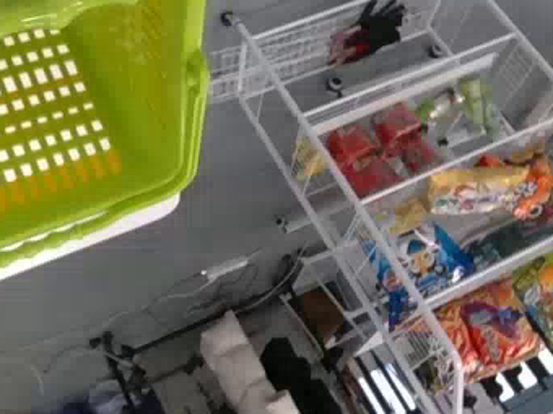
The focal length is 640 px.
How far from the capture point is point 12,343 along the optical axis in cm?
289.3

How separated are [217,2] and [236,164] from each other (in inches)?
37.21

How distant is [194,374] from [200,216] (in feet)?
3.76

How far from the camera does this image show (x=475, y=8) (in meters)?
2.44

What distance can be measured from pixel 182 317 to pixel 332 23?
223.7 centimetres

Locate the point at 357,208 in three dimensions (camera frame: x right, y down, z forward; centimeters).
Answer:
(18.4, 0.5, 151.7)

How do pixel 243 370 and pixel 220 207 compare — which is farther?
pixel 243 370

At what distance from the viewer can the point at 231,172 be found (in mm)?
2634

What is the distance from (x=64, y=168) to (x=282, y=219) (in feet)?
9.03

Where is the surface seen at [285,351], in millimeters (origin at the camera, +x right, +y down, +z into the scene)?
(46, 804, 3528)

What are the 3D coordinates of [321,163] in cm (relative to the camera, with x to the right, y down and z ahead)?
(11.4, -11.4, 171.8)

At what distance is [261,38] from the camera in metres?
1.82

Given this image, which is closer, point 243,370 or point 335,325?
point 243,370

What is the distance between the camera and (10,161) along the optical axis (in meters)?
0.44

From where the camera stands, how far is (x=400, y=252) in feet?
5.39

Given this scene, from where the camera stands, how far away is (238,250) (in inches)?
129.41

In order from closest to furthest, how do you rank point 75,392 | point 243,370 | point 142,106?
point 142,106
point 243,370
point 75,392

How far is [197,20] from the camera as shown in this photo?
342 millimetres

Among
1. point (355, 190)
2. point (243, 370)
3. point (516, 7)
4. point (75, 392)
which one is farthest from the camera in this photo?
point (75, 392)

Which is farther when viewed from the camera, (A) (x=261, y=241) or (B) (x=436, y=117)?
(A) (x=261, y=241)

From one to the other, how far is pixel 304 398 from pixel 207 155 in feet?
5.20

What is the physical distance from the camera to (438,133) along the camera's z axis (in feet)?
6.32

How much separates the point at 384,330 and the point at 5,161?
1.32 meters
